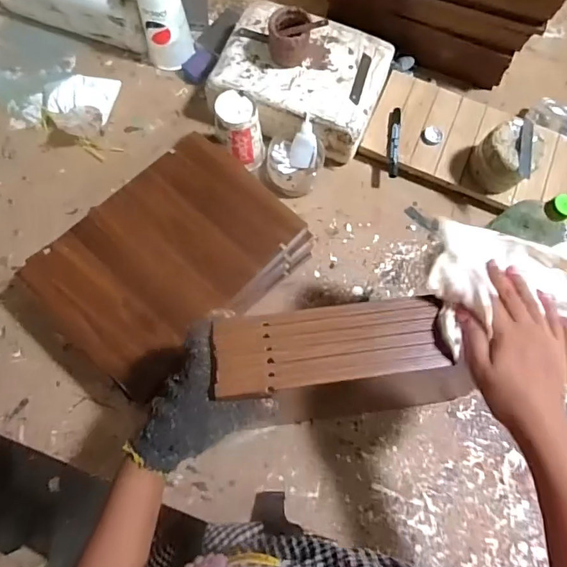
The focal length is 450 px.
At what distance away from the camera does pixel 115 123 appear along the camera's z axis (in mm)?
762

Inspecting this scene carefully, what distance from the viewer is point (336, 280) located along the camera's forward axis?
716 mm

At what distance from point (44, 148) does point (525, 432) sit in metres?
0.777

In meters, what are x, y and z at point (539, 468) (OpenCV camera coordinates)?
(0.218, 0.157, 0.396)

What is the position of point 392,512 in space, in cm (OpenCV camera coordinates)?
(14.3, 30.1, 61.6)

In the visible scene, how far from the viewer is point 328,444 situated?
63.9 cm

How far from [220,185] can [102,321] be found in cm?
24.8

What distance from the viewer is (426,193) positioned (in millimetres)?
765

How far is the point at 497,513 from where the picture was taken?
0.627 m

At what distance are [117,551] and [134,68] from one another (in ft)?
2.425

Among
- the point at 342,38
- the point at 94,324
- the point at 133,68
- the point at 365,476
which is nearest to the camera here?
the point at 94,324

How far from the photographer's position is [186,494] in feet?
1.997

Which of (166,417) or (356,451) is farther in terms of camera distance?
(356,451)

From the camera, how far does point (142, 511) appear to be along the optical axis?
1.423 ft

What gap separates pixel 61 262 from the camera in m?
0.591

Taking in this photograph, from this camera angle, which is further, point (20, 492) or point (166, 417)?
point (20, 492)

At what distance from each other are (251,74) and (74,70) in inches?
13.39

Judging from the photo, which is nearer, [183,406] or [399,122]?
[183,406]

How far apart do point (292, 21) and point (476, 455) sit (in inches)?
26.90

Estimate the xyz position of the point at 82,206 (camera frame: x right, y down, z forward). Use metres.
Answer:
(-0.320, -0.123, 0.721)

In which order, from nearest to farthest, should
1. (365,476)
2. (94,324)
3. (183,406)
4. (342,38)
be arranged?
(183,406) < (94,324) < (365,476) < (342,38)

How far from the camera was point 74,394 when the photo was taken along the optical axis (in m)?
0.637

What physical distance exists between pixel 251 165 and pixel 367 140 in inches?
7.88
